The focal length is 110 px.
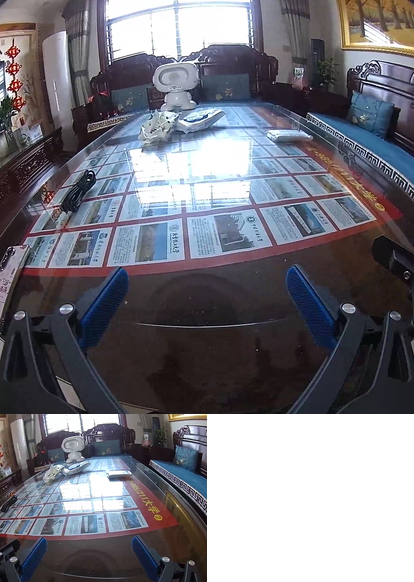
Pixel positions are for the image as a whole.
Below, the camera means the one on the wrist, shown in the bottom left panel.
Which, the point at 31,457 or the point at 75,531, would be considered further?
the point at 31,457

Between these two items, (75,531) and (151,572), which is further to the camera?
(75,531)

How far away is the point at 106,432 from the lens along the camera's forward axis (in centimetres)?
193.9

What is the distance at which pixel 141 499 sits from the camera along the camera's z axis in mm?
349

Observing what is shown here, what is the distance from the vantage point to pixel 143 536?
213 mm

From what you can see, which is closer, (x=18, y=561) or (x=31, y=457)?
(x=18, y=561)

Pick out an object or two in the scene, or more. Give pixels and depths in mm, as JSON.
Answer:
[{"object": "bag", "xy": [76, 468], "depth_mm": 642}, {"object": "packet", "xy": [119, 473], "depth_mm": 531}, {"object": "wrapper", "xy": [53, 472], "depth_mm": 584}]

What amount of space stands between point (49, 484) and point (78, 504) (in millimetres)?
319

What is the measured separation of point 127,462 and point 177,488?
547mm

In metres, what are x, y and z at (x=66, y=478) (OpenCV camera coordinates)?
(-0.212, -0.115, 0.592)

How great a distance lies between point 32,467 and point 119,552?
218.9 centimetres

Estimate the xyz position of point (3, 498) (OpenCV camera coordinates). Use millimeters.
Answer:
(-631, -18, 460)

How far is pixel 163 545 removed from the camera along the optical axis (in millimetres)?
185

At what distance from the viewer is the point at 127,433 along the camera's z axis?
190.0 cm

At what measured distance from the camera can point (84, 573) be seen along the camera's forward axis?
146 mm

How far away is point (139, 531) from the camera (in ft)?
0.740

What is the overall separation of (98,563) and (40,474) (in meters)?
0.907

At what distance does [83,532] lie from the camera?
23.2cm
